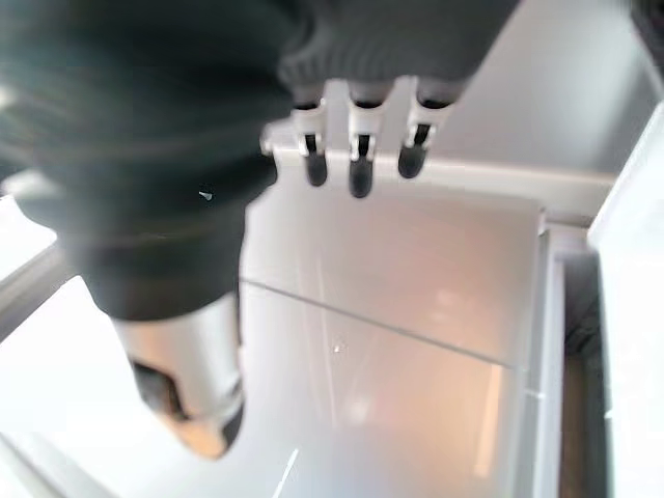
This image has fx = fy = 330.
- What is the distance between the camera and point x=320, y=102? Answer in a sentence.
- Relative to the camera, point x=320, y=102 sits at a depth of 14.7 cm.
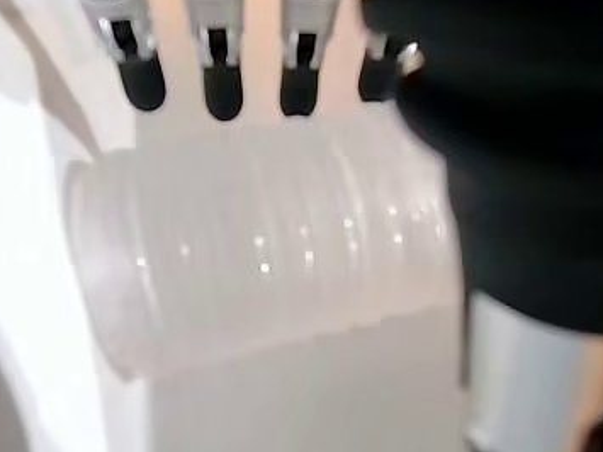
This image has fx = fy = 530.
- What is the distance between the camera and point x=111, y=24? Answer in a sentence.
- Relative to the camera, point x=111, y=24 sits at a depth of 15.8 cm.
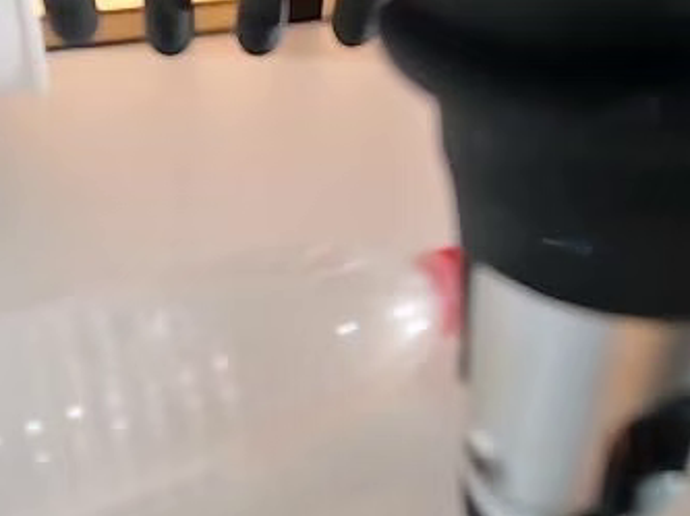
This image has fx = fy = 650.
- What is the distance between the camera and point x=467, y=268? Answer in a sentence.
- Relative to the camera, point x=467, y=268 sits at a depth of 8.3 cm.
